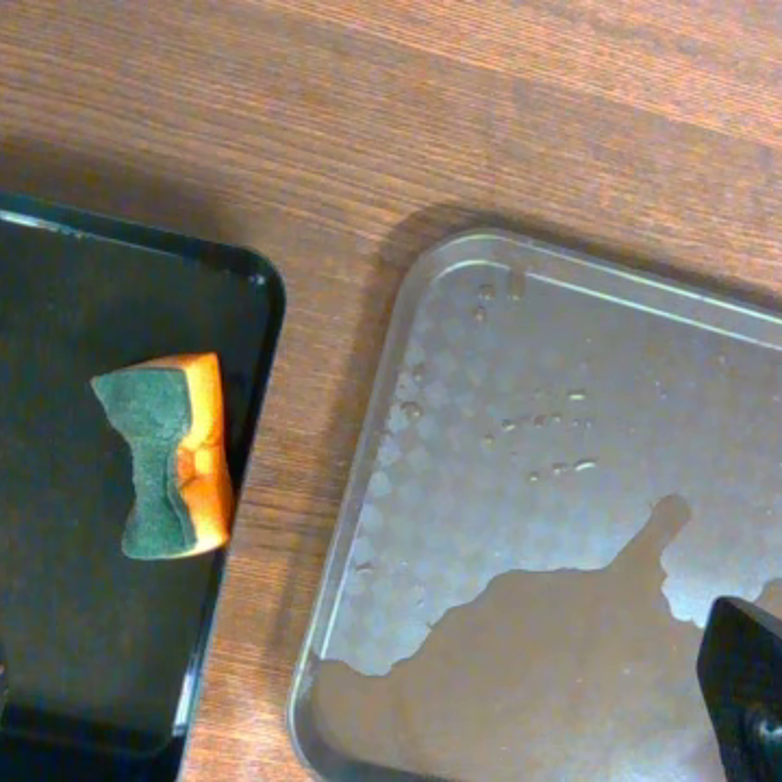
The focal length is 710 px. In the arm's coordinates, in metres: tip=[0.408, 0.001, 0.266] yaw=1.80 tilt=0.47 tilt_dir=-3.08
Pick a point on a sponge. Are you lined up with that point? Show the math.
Sponge: at (161, 394)
Spot straight below the gripper: (312, 457)
Gap right in the picture ≈ -0.069 m
Gap up in the picture ≈ 0.033 m
Picture right, in the arm's axes = (cos(yaw), sin(yaw)) = (cos(1.80), sin(1.80)) = (-0.227, 0.974)
Picture up, in the arm's axes = (-sin(yaw), cos(yaw)) = (-0.974, -0.227)
Move = gap right × picture right + gap up × picture up = -0.069 × (-0.227, 0.974) + 0.033 × (-0.974, -0.227) = (-0.016, -0.075) m
Goal = tip + move = (0.408, 0.001) + (-0.016, -0.075) = (0.392, -0.074) m
Length of the move = √((-0.016)² + (-0.075)²) = 0.077 m
Lined up (within 0.02 m)? 0.077 ≥ 0.02, so no
